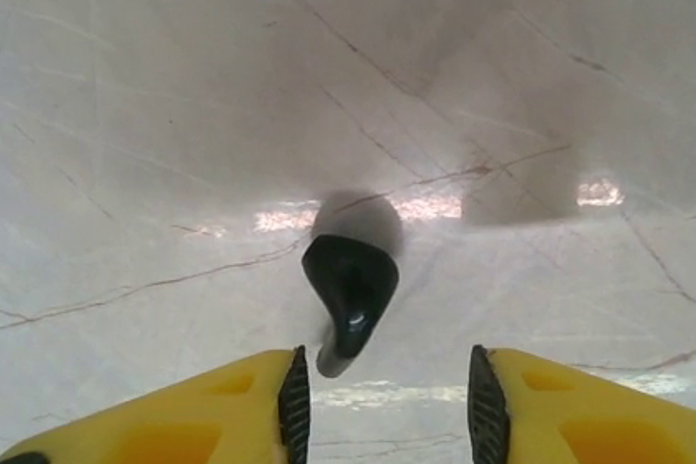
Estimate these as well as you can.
(1) In 3D, how far are the fingertips from the tiny black stemmed earbud at (348, 292)? Give it in cm. Roughly is fine.
Solution: Something like 2 cm.
